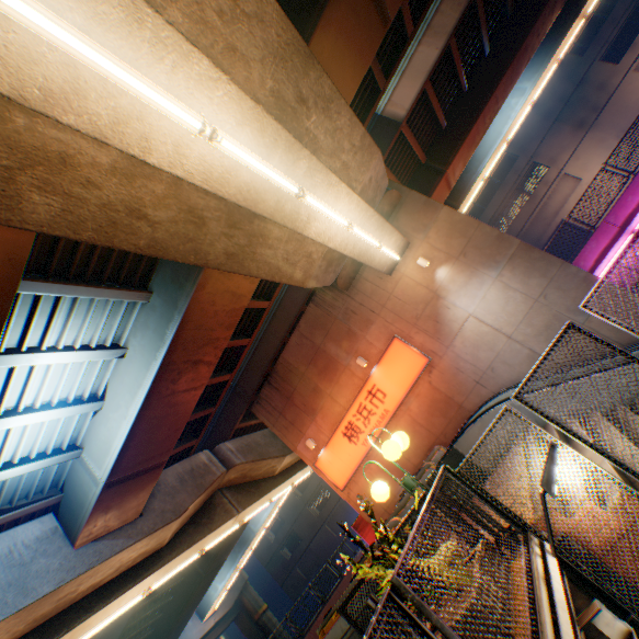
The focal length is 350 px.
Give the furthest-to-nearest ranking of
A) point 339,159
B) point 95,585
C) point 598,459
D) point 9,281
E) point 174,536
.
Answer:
point 174,536
point 95,585
point 339,159
point 9,281
point 598,459

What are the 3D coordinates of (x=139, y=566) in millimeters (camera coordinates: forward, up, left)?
(12254, -8447, 6122)

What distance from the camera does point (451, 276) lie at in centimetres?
1297

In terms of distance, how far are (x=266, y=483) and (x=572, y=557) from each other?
54.5ft

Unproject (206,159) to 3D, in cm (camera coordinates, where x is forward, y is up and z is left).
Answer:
(519, 234, 164)

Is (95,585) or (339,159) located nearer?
(339,159)

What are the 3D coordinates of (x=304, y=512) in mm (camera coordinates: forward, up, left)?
(43850, -24041, 1796)

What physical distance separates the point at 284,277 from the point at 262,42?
16.9 ft

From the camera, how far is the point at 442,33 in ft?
44.0

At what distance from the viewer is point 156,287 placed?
9.15 metres

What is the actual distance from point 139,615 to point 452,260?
28.1 metres

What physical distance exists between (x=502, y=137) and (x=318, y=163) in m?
18.6

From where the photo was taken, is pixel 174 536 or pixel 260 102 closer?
pixel 260 102

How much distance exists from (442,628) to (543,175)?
40.2 meters

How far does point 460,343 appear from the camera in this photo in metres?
12.8

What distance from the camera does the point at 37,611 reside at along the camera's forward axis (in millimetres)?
9410

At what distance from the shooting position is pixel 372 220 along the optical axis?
10.2m

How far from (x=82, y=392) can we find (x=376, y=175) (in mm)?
10443

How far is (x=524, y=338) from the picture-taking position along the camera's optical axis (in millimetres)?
11782

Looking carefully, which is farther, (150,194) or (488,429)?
(150,194)

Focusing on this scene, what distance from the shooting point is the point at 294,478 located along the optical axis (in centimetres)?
2070

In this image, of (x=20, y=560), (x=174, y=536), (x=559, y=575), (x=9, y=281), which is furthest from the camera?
(x=174, y=536)

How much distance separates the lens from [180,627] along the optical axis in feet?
84.0
